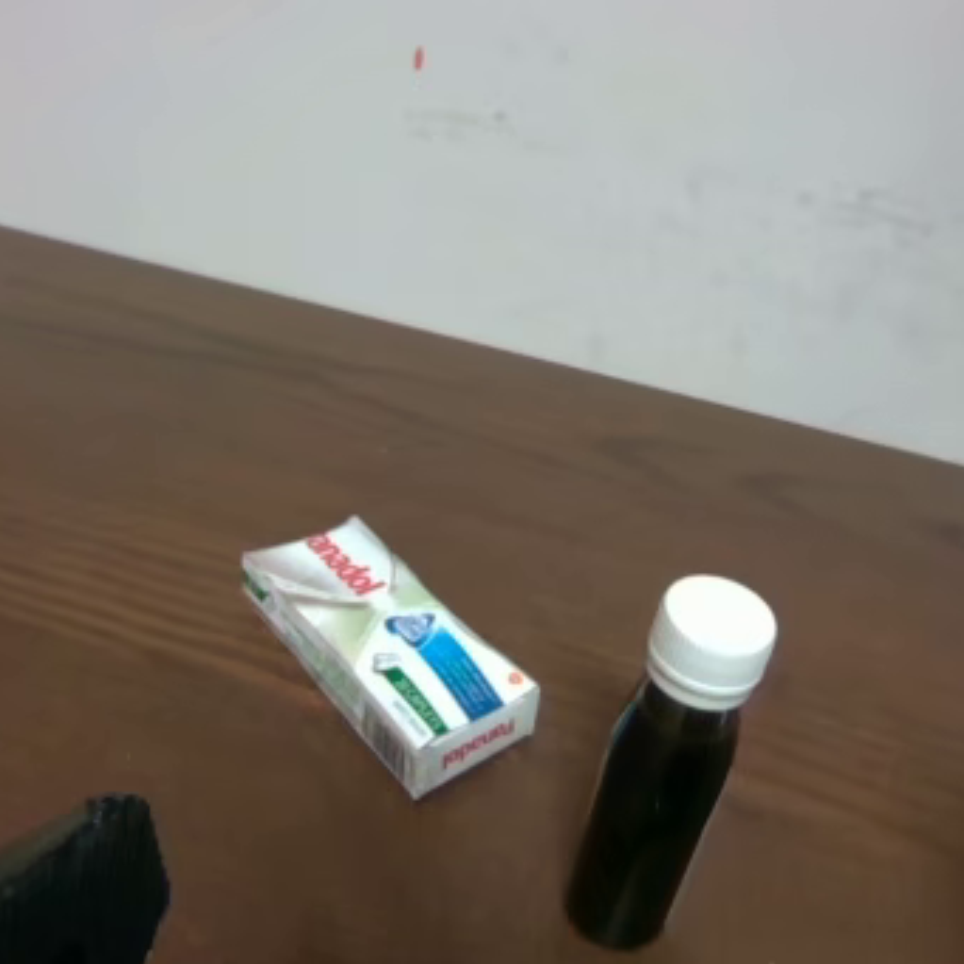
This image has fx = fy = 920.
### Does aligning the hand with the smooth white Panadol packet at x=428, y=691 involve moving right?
no

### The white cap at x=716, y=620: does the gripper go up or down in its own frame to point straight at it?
down

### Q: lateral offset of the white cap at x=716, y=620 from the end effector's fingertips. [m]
right: 0.035

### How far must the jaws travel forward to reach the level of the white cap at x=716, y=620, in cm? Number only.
11.8

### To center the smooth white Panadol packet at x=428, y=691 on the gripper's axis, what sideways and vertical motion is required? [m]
left: 0.047, down: 0.110

